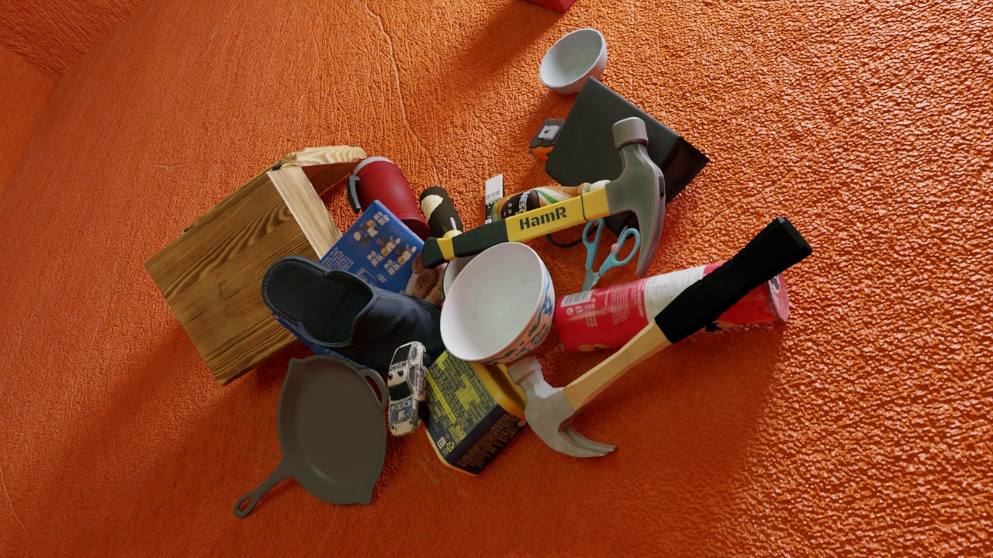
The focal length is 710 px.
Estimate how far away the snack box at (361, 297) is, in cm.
96.1
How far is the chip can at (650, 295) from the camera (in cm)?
74.3
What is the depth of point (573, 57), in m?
1.015
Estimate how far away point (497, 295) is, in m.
0.761
